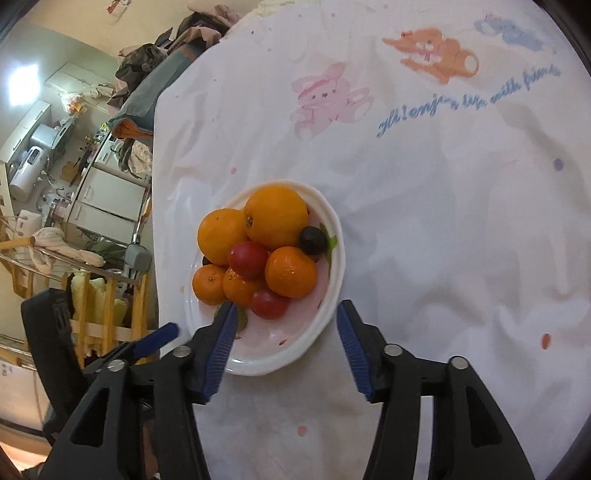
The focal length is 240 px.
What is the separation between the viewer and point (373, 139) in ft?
0.662

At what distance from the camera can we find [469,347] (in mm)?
110

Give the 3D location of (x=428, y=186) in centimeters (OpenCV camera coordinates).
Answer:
(10.1, -4.2, 15.6)

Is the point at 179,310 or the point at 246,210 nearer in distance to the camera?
the point at 246,210

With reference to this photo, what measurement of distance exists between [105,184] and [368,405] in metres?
2.773

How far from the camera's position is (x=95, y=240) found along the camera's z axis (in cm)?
167.2

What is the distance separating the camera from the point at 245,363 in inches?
7.16

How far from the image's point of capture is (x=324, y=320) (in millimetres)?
158

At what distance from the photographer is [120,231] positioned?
6.268 feet

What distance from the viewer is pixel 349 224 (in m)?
0.195

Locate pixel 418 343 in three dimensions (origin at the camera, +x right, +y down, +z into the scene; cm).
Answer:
(8.3, 6.9, 13.2)

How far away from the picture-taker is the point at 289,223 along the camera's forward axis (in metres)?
0.194

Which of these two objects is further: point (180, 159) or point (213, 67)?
point (213, 67)

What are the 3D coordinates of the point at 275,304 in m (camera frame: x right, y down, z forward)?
(-0.017, 0.054, 0.193)

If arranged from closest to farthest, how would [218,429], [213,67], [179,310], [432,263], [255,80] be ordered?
[432,263] < [218,429] < [179,310] < [255,80] < [213,67]

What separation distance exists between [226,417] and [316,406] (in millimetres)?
111

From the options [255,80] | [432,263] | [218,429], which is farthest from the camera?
[255,80]

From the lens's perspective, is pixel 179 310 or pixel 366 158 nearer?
pixel 366 158

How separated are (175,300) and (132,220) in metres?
2.390

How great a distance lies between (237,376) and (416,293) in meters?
0.186

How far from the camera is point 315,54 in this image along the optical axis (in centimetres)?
30.3

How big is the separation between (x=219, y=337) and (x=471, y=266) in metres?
0.154

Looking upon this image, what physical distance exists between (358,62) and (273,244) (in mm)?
270
